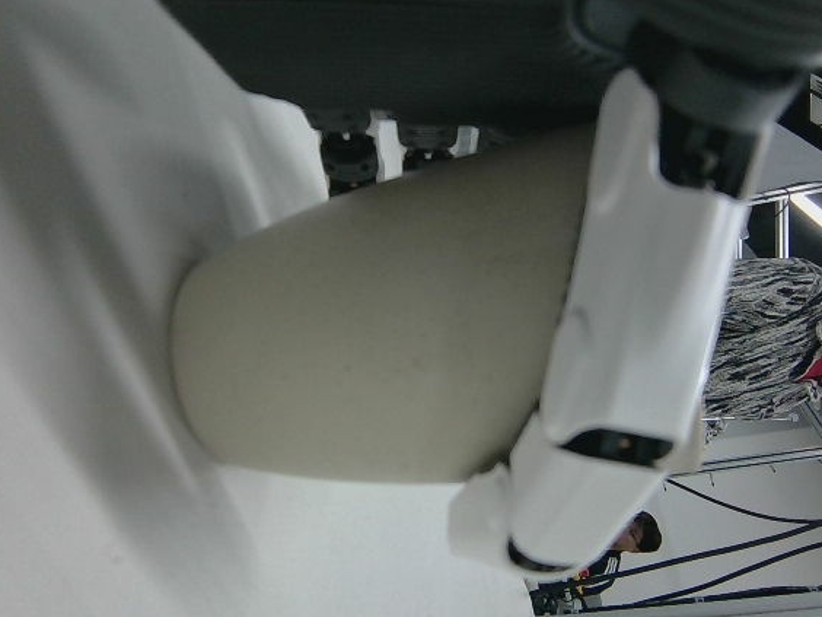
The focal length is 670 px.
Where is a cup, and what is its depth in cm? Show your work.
Pixel: (397, 347)
Edges: (364, 188), (450, 481)
Apparent size = sqrt((450 - 364)^2 + (481 - 188)^2) = 305 px
Physical size ≈ 5.4 cm
Depth = focal length * physical size / apparent size = 670 * 5.4 / 305 = 11.9 cm
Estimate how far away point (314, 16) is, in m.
0.085
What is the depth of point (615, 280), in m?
0.085
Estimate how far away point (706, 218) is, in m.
0.078
